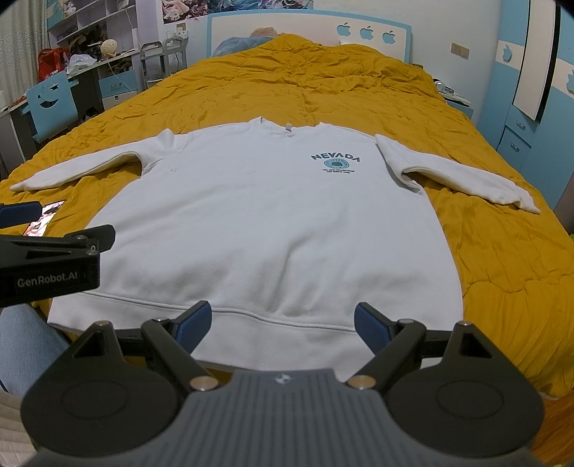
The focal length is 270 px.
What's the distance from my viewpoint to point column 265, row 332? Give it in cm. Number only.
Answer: 21.1
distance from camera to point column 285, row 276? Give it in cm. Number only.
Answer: 25.0
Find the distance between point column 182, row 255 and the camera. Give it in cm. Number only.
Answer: 26.3
